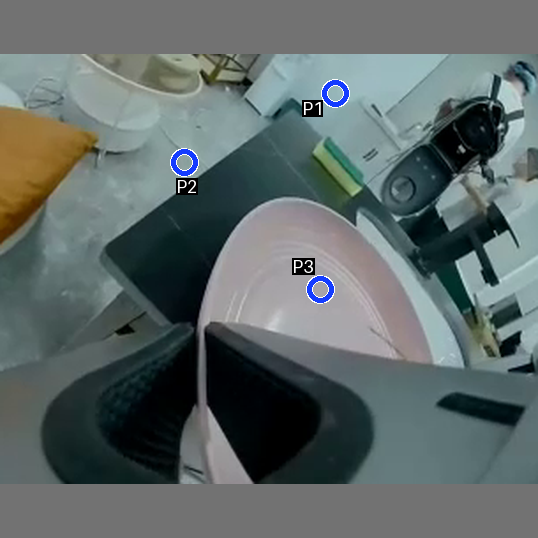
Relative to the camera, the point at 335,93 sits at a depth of 2317 mm.
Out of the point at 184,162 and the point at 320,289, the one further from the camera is the point at 184,162.
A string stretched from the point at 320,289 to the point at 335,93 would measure 2798 mm.
